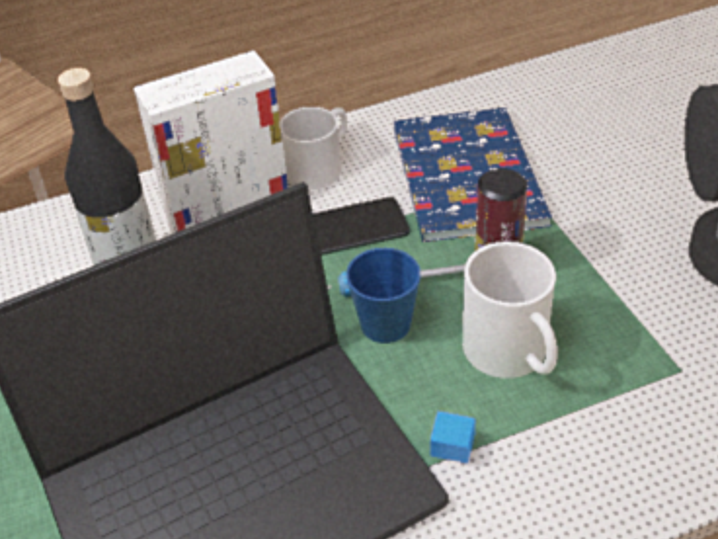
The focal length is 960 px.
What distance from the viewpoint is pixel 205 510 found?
2.977ft

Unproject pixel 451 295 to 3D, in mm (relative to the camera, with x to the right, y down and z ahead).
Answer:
(104, 29, 1100)

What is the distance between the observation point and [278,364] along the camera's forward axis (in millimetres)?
1014

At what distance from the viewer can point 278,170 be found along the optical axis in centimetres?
115.6

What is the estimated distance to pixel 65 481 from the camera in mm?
936

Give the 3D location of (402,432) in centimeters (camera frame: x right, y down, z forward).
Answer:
(4.2, 15.9, 96.0)

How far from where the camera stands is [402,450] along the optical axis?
94.4 centimetres

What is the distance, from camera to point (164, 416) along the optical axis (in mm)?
975

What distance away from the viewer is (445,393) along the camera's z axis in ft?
3.29

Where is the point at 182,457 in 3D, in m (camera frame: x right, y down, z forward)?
(-0.173, 0.183, 0.948)

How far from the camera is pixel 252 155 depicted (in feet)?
3.68

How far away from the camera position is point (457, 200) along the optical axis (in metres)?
1.19
